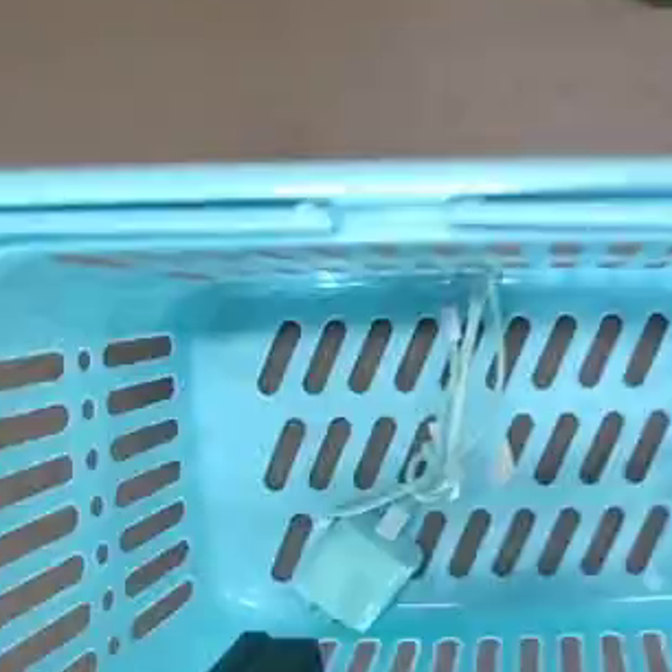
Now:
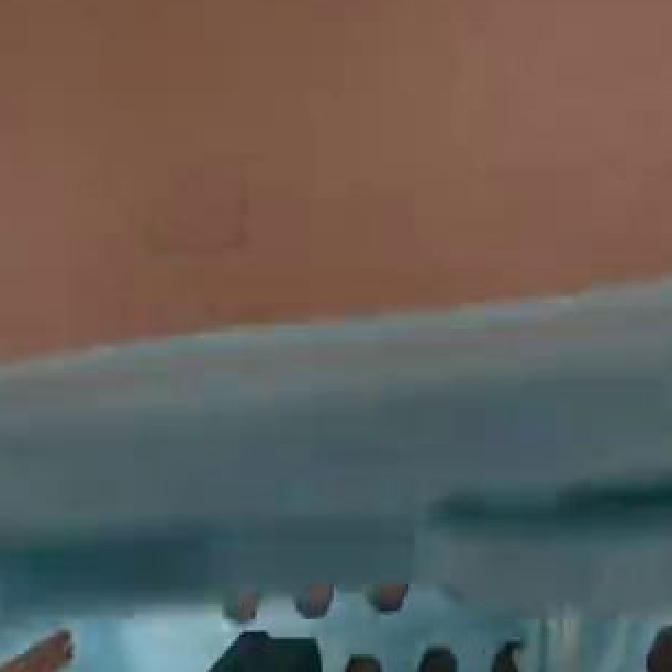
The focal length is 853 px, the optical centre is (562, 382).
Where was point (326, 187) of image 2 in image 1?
[352, 140]
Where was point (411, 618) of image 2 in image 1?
[374, 396]
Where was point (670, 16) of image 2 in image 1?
[554, 72]
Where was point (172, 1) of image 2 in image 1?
[275, 24]
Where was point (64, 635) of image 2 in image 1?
[171, 380]
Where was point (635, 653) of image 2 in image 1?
[502, 426]
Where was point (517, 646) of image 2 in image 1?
[434, 417]
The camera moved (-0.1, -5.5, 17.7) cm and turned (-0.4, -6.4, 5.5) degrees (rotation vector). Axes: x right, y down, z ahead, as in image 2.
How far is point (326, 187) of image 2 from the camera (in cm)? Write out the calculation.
In image 1: (352, 140)
Lens distortion: small
Corrected for the turn = (352, 140) rotated by (0.4, 6.4, -5.5) degrees = (428, 155)
Shift in x = 428 − 326 = 102 px
Pixels from centre = 428 − 562 = -134 px
Depth = (focal length × move right − pixels from centre × move ahead) / shift = (853 × (-0.1) − (-134) × 17.7) / 102 = (-85.3 − (-2371.8)) / 102 = 2286.5 / 102 = 22.4 cm
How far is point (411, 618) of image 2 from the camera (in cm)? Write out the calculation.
In image 1: (374, 396)
Lens distortion: small
Corrected for the turn = (374, 396) rotated by (0.4, 6.4, -5.5) degrees = (474, 403)
Shift in y = 403 − 618 = -215 px
Pixels from centre = 403 − 382 = 21 px
Depth = (focal length × move down − pixels from centre × move ahead) / shift = (853 × (-5.5) − 21 × 17.7) / (-215) = (-4691.5 − 371.7) / (-215) = -5063.2 / (-215) = 23.5 cm
